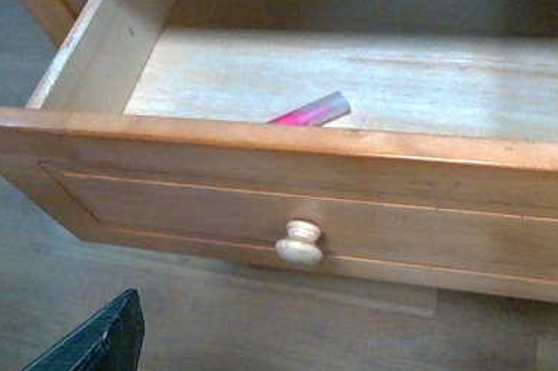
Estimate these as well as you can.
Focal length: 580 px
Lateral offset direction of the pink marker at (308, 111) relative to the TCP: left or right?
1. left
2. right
1. left
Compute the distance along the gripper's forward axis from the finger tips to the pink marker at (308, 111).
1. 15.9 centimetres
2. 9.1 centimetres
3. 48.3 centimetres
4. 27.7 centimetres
4. 27.7 centimetres
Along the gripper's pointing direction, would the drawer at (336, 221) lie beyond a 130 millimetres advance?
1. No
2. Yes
2. Yes
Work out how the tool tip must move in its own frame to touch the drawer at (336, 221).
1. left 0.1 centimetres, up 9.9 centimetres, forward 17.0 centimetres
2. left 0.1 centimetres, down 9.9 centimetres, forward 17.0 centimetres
2. left 0.1 centimetres, down 9.9 centimetres, forward 17.0 centimetres
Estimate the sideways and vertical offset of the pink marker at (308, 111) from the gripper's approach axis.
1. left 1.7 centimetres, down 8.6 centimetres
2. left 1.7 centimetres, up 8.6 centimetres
1. left 1.7 centimetres, down 8.6 centimetres
